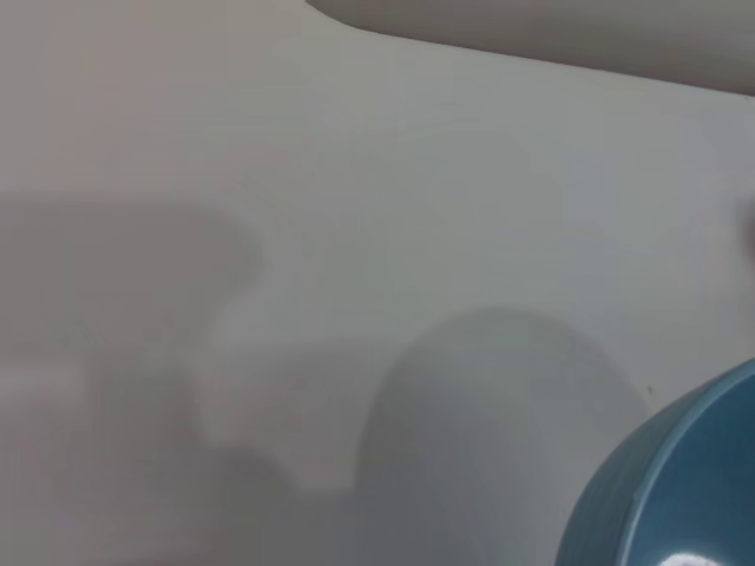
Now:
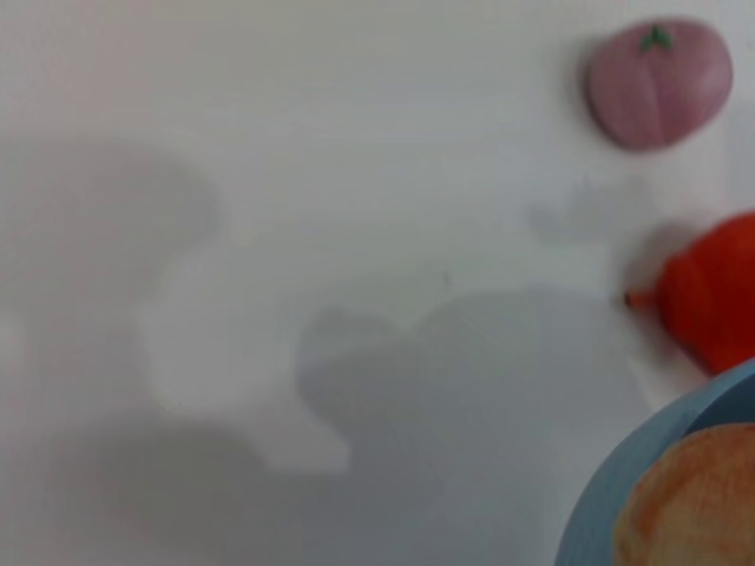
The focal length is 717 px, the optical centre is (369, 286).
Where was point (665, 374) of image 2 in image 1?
out of view
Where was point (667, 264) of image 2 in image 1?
out of view
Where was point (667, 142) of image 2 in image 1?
out of view
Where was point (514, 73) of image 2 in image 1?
[704, 216]
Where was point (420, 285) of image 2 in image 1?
[628, 389]
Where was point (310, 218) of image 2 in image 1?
[544, 320]
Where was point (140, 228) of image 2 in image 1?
[423, 312]
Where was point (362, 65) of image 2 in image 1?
[586, 197]
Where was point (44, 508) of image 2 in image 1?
[352, 527]
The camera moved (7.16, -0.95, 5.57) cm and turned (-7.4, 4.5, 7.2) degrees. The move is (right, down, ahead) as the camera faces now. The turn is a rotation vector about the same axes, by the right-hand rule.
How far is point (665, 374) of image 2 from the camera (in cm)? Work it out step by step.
In image 1: out of view, so can't triangulate
Estimated depth ≈ 32.0 cm
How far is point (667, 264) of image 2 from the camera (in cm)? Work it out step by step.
In image 1: out of view, so can't triangulate
Estimated depth ≈ 33.1 cm
